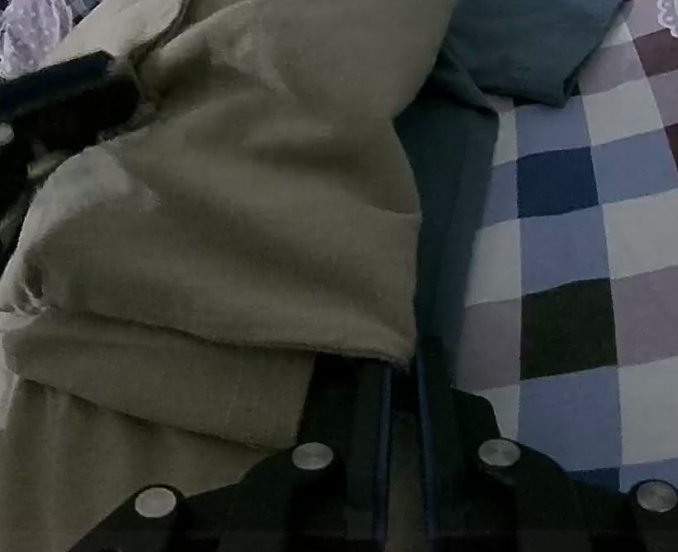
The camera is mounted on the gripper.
Prompt: Let me know how far beyond the spot at pixel column 527, row 344 the spot at pixel column 624, row 90 sits along the viewing direction. No need to be exact.
Response: approximately 0.02 meters

Prompt: Say which is nearer to the lens: the spot at pixel column 353, row 302 or the spot at pixel column 19, row 344.
Response: the spot at pixel column 353, row 302

Prompt: How far does the camera sit from the spot at pixel column 149, row 209? No need to be exact.
Response: approximately 0.13 meters

Prompt: How far is the spot at pixel column 140, row 162 from where the picture was taken? No need to be exact.
Response: approximately 0.13 meters

Prompt: How far are the spot at pixel column 19, row 344 and the spot at pixel column 283, row 200 from each other? No need to be exact.
Response: approximately 0.12 meters

